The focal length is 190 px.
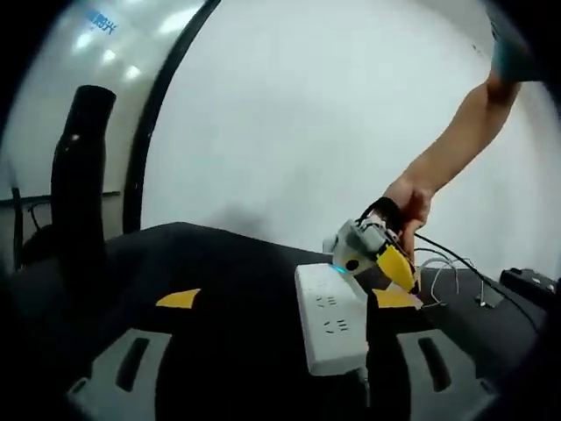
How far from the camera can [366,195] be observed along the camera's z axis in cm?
43.9

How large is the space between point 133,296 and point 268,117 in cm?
45.7

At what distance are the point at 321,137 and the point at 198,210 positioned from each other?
1.199ft

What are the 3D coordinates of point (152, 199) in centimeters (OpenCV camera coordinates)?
(-39.7, -3.6, 46.0)

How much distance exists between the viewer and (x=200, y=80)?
1.321 ft

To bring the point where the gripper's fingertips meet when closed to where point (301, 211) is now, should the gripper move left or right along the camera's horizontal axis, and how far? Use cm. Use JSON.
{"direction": "right", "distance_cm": 4.7}

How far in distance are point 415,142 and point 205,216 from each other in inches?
24.48

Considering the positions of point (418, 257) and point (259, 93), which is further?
point (418, 257)

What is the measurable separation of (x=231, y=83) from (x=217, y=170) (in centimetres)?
24.6

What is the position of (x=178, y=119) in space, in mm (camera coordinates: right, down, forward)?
(-299, -260, 422)

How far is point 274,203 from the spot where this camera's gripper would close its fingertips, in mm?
334

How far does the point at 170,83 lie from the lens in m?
0.406

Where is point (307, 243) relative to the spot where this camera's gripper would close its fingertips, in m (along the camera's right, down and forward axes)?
(0.062, 0.030, 0.340)

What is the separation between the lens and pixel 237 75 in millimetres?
400

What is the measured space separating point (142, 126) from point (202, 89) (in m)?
0.239

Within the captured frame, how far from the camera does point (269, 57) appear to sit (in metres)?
0.388

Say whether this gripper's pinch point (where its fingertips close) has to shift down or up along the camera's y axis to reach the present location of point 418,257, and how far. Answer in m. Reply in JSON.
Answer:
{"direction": "down", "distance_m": 0.096}

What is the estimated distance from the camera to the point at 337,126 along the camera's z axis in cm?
41.4

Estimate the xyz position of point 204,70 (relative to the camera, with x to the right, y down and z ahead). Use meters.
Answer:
(-0.234, -0.416, 0.397)

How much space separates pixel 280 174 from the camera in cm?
43.8

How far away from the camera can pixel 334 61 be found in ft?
1.257

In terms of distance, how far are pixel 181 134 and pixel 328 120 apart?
0.391 meters

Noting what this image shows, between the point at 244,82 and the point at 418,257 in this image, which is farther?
the point at 418,257

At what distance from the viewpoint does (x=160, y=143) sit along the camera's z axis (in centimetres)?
43.4
